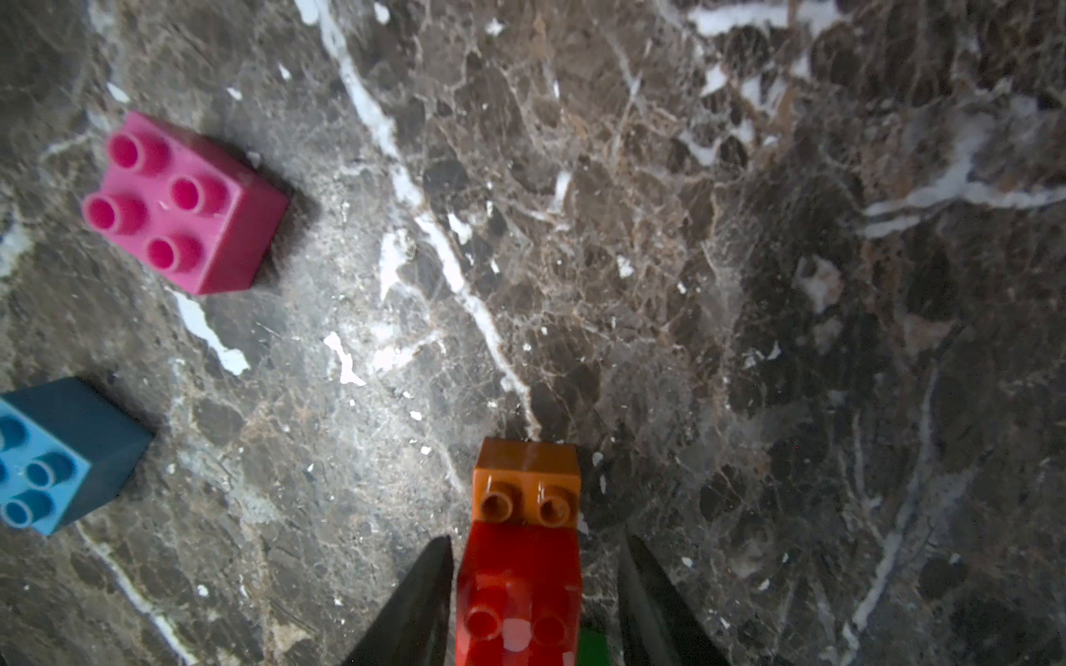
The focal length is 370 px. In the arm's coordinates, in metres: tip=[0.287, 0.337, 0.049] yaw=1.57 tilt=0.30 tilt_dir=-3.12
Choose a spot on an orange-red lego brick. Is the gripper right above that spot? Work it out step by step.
Orange-red lego brick: pixel (527, 475)
Spot straight below the gripper: (530, 555)
Gap right in the picture ≈ -0.001 m
Gap up in the picture ≈ 0.014 m
Picture right, in the arm's axes = (cos(yaw), sin(yaw)) = (cos(1.57), sin(1.57)) = (0.001, 1.000)
Picture up, in the arm's axes = (-sin(yaw), cos(yaw)) = (-1.000, 0.001)
Move = gap right × picture right + gap up × picture up = -0.001 × (0.001, 1.000) + 0.014 × (-1.000, 0.001) = (-0.014, -0.001) m
New position = tip + move = (0.287, 0.337) + (-0.014, -0.001) = (0.273, 0.336) m
Distance to move = √((-0.014)² + (-0.001)²) = 0.014 m
Lined up (within 0.02 m)? 0.014 < 0.02, so yes
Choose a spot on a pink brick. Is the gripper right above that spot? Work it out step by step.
Pink brick: pixel (183, 206)
Spot straight below the gripper: (530, 555)
Gap right in the picture ≈ -0.089 m
Gap up in the picture ≈ 0.081 m
Picture right, in the arm's axes = (cos(yaw), sin(yaw)) = (cos(1.57), sin(1.57)) = (0.001, 1.000)
Picture up, in the arm's axes = (-sin(yaw), cos(yaw)) = (-1.000, 0.001)
Move = gap right × picture right + gap up × picture up = -0.089 × (0.001, 1.000) + 0.081 × (-1.000, 0.001) = (-0.081, -0.089) m
New position = tip + move = (0.287, 0.337) + (-0.081, -0.089) = (0.206, 0.248) m
Distance to move = √((-0.081)² + (-0.089)²) = 0.120 m
Lined up (within 0.02 m)? 0.120 ≥ 0.02, so no
